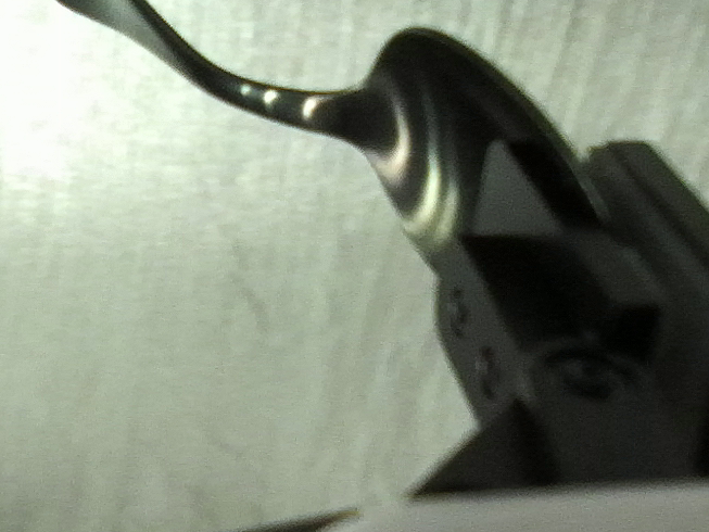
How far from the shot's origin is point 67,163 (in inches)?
13.24

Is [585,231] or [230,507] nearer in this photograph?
[585,231]

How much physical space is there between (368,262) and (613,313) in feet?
0.610

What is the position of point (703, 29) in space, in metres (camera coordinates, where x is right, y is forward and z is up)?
(0.070, 0.263, 0.049)

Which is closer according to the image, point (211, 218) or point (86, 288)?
point (211, 218)

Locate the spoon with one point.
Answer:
[257, 98]

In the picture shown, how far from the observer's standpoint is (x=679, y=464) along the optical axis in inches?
4.68

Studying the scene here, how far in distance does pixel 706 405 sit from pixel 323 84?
7.03 inches

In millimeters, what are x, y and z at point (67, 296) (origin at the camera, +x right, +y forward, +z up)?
(-89, 358, -10)

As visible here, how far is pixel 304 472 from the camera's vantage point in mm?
352

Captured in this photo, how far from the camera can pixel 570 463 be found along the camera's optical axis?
11.4 cm

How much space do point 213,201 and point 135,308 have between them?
0.049m

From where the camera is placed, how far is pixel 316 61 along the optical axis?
0.295m

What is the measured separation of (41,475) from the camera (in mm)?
396

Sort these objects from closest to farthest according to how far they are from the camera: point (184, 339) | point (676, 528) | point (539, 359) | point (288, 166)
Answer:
point (676, 528)
point (539, 359)
point (288, 166)
point (184, 339)

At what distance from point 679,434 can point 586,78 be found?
0.153m

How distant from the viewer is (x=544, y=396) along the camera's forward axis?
123 millimetres

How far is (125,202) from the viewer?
1.100 ft
